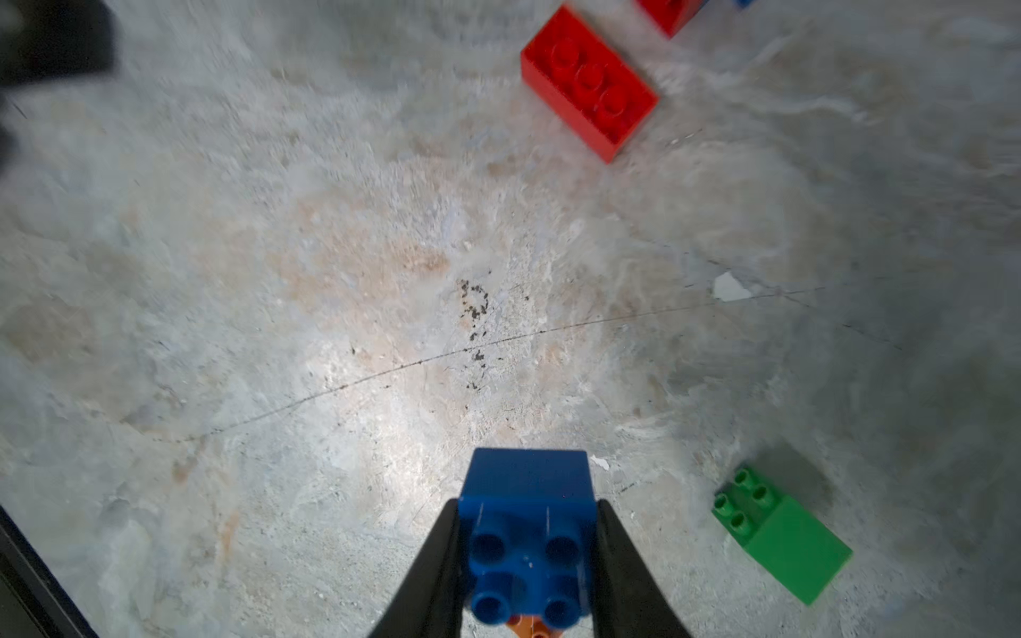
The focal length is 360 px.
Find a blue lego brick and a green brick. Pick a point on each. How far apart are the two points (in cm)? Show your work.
Blue lego brick: pixel (526, 506), depth: about 8.1 cm
Green brick: pixel (767, 521), depth: about 16.2 cm
Difference across the image: about 12.0 cm
Depth difference = 16.2 - 8.1 = 8.1 cm
Distance = sqrt(difference across the image^2 + depth difference^2) = sqrt(12.0^2 + 8.1^2) = 14.5 cm
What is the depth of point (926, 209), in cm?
18.9
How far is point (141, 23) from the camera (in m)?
0.199
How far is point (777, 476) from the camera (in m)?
0.193
